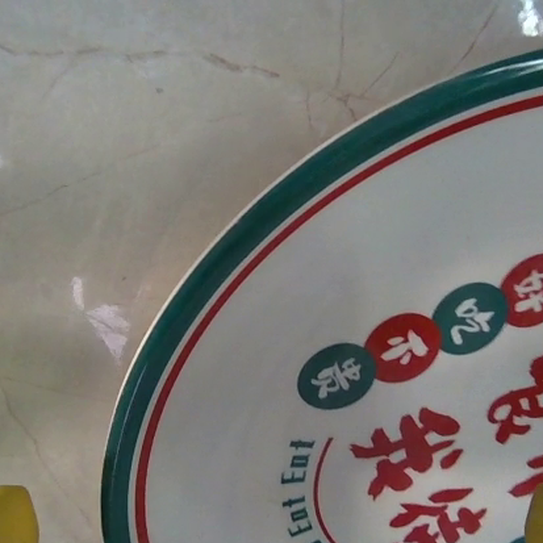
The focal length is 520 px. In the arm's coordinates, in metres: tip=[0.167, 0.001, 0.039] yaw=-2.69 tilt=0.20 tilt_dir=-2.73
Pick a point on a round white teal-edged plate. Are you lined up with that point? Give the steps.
Round white teal-edged plate: pixel (448, 321)
Going straight down, the gripper lands at: (261, 442)
Offset right in the picture: about 0.038 m
Offset up in the picture: about 0.025 m
Picture right, in the arm's axes = (cos(yaw), sin(yaw)) = (cos(-2.69), sin(-2.69)) = (-0.900, -0.436)
Picture up, in the arm's axes = (-sin(yaw), cos(yaw)) = (0.436, -0.900)
Move = offset right * picture right + offset up * picture up = 0.038 * (-0.900, -0.436) + 0.025 * (0.436, -0.900) = (-0.023, -0.039) m
New position = tip + move = (0.167, 0.001) + (-0.023, -0.039) = (0.144, -0.038) m
Distance to move = sqrt((-0.023)^2 + (-0.039)^2) = 0.045 m
Lined up (within 0.02 m)? 0.045 >= 0.02, so no
